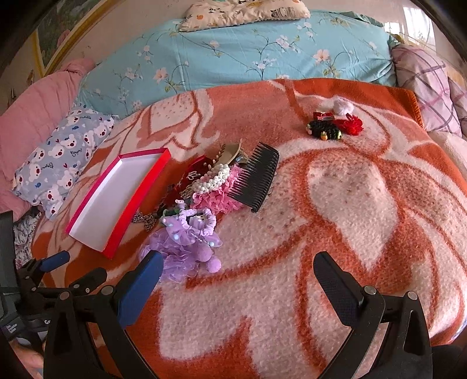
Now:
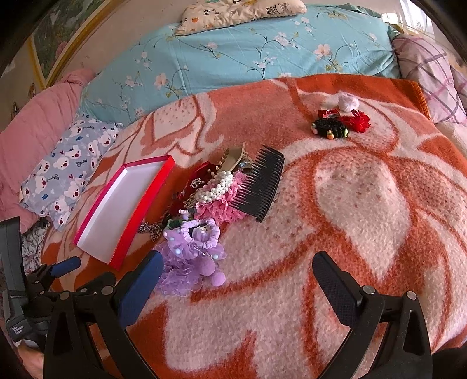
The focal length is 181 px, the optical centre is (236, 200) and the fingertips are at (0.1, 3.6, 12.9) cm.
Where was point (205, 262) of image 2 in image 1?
[202, 248]
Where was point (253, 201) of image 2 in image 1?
[248, 193]
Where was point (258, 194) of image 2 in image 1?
[253, 187]
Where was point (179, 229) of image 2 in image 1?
[177, 216]
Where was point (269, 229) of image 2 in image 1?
[263, 220]
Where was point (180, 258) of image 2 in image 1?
[178, 244]
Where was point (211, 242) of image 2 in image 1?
[208, 230]
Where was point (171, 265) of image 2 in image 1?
[168, 251]
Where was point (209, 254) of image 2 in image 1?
[206, 241]
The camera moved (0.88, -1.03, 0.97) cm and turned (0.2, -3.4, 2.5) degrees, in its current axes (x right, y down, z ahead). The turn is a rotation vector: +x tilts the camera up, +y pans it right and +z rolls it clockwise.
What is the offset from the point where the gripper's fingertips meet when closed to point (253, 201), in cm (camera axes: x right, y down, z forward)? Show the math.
Same point in image 1: (248, 193)
Lens distortion: small
Corrected for the turn = (248, 193) rotated by (-0.2, 3.4, -2.5) degrees = (259, 193)
Disparity in y = 193 - 201 = -8 px, too small to triangulate
Depth ≈ 21.7 cm
Right of the camera = (x - centre x) · depth / focal length = (253 - 236) · 21.7 / 181 = 2.0 cm
Down from the camera = (y - centre y) · depth / focal length = (201 - 200) · 21.7 / 181 = 0.1 cm
From the fingertips = (right, down, depth) - fingertips = (2.0, 0.1, 21.7) - (0.1, 3.6, 12.9) = (1.9, -3.5, 8.8) cm
If I closed now, would that point be between the fingertips? no
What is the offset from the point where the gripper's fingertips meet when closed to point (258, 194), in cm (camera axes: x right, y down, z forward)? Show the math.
Same point in image 1: (253, 187)
Lens distortion: small
Corrected for the turn = (253, 187) rotated by (-0.2, 3.4, -2.5) degrees = (263, 187)
Disparity in y = 187 - 194 = -7 px, too small to triangulate
Depth ≈ 22.4 cm
Right of the camera = (x - centre x) · depth / focal length = (258 - 236) · 22.4 / 181 = 2.7 cm
Down from the camera = (y - centre y) · depth / focal length = (194 - 200) · 22.4 / 181 = -0.7 cm
From the fingertips = (right, down, depth) - fingertips = (2.7, -0.7, 22.4) - (0.1, 3.6, 12.9) = (2.6, -4.3, 9.5) cm
If I closed now, would that point be between the fingertips? no
